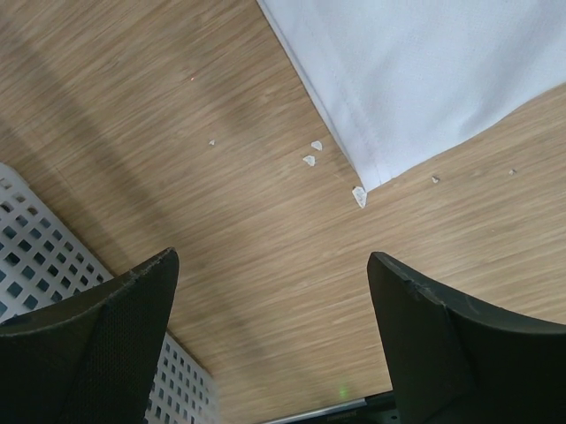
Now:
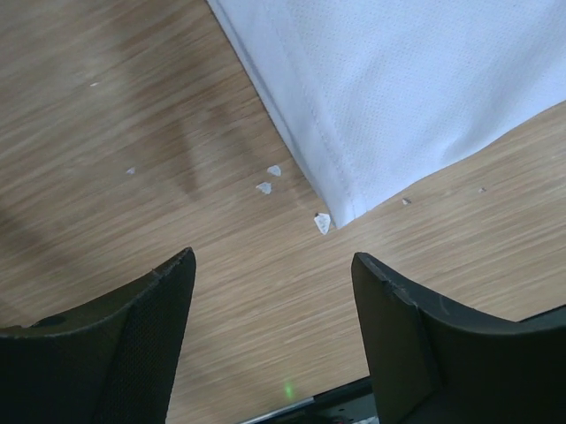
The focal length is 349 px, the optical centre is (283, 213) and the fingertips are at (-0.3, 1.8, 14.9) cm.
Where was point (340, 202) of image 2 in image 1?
[366, 167]
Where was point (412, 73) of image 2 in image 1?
[423, 61]
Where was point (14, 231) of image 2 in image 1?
[133, 187]
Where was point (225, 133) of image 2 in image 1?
[278, 113]
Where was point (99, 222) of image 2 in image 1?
[189, 183]
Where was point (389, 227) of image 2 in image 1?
[423, 205]
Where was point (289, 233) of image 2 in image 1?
[332, 204]
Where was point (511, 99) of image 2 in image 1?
[517, 77]
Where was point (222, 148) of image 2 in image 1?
[276, 126]
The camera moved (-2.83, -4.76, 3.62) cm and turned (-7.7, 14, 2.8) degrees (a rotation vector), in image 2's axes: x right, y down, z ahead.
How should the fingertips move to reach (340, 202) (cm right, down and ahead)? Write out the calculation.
Match in image 1: (366, 167)
Lens distortion: small
Corrected for the turn = (366, 167) rotated by (7.7, -14, -2.8) degrees = (277, 118)
Shift in y = 118 - 202 = -84 px
Pixels from centre = 118 - 213 = -95 px
Depth = (focal length × move down - pixels from centre × move ahead) / shift = (349 × (-4.76) - (-95) × 3.62) / (-84) = (-1661.24 - (-343.9)) / (-84) = -1317.34 / (-84) = 15.7 cm
Right of the camera = (x - centre x) × depth / focal length = (340 - 283) × 15.7 / 349 = 2.6 cm
Down from the camera = (y - centre y) × depth / focal length = (202 - 213) × 15.7 / 349 = -0.5 cm
From the fingertips = (right, down, depth) - fingertips = (2.6, -0.5, 15.7) - (-0.3, 1.8, 14.9) = (2.9, -2.3, 0.8) cm
Between the fingers? no
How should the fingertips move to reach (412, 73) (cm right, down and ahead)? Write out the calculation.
Match in image 1: (423, 61)
Lens distortion: small
Corrected for the turn = (423, 61) rotated by (7.7, -14, -2.8) degrees = (329, 9)
Shift in x = 329 - 412 = -83 px
Pixels from centre = 329 - 283 = 46 px
Depth = (focal length × move right - pixels from centre × move ahead) / shift = (349 × (-2.83) - 46 × 3.62) / (-83) = (-987.67 - 166.52) / (-83) = -1154.19 / (-83) = 13.9 cm
Right of the camera = (x - centre x) × depth / focal length = (412 - 283) × 13.9 / 349 = 5.1 cm
Down from the camera = (y - centre y) × depth / focal length = (73 - 213) × 13.9 / 349 = -5.6 cm
From the fingertips = (right, down, depth) - fingertips = (5.1, -5.6, 13.9) - (-0.3, 1.8, 14.9) = (5.4, -7.4, -1.0) cm
Between the fingers? no
